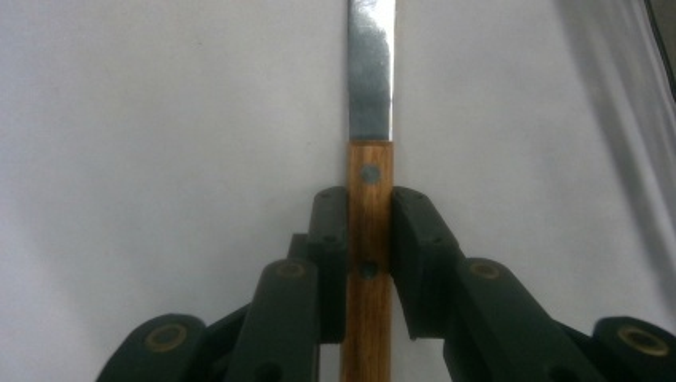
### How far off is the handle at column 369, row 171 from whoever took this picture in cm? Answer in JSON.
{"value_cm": 8.7}

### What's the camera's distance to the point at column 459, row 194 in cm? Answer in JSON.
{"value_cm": 11.1}

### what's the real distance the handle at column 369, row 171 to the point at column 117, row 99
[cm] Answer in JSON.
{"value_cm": 7.8}

